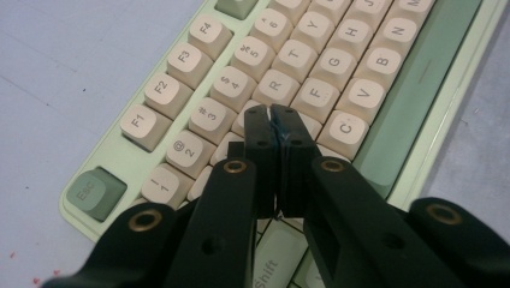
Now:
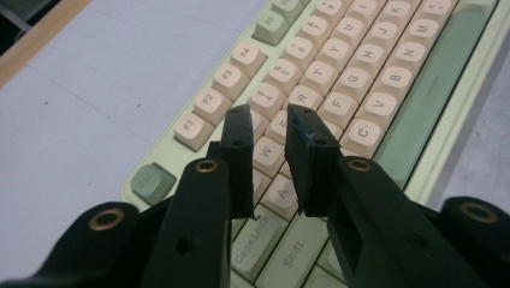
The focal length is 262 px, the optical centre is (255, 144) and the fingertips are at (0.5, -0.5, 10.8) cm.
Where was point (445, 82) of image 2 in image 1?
[438, 66]
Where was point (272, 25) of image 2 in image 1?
out of view
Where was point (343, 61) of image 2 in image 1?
[322, 40]
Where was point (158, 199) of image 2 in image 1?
[104, 214]
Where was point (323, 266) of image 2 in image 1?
[299, 285]
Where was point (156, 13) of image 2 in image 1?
out of view
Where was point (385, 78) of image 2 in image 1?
[371, 62]
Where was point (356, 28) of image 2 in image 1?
out of view
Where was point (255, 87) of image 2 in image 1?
[219, 71]
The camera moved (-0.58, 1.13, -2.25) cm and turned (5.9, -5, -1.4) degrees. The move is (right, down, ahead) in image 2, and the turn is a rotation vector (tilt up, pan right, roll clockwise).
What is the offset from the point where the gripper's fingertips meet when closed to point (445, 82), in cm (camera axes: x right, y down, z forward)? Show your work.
Match in image 1: (438, 66)
Lens distortion: small
With the camera's turn undone = (438, 66) rotated by (-5.9, 5, 1.4) degrees = (471, 95)
Disparity in x = 471 - 445 = 26 px
Pixels from centre = 471 - 255 = 216 px
Depth = (focal length · move right - pixels from centre · move ahead) / disparity = (262 · (-0.58) - 216 · (-2.25)) / 26 = (-151.96 - (-486)) / 26 = 334.04 / 26 = 12.8 cm
Right of the camera = (x - centre x) · depth / focal length = (445 - 255) · 12.8 / 262 = 9.3 cm
Down from the camera = (y - centre y) · depth / focal length = (82 - 144) · 12.8 / 262 = -3.0 cm
From the fingertips = (right, down, depth) - fingertips = (9.3, -3.0, 12.8) - (0.5, -0.5, 10.8) = (8.8, -2.5, 2.0) cm
Between the fingers? no
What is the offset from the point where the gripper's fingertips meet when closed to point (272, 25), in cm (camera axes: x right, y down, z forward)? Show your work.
Match in image 1: out of view, so can't triangulate
Depth ≈ 16.6 cm
Right of the camera = (x - centre x) · depth / focal length = (272 - 255) · 16.6 / 262 = 1.1 cm
Down from the camera = (y - centre y) · depth / focal length = (25 - 144) · 16.6 / 262 = -7.5 cm
From the fingertips = (right, down, depth) - fingertips = (1.1, -7.5, 16.6) - (0.5, -0.5, 10.8) = (0.6, -7.0, 5.8) cm
Between the fingers? no
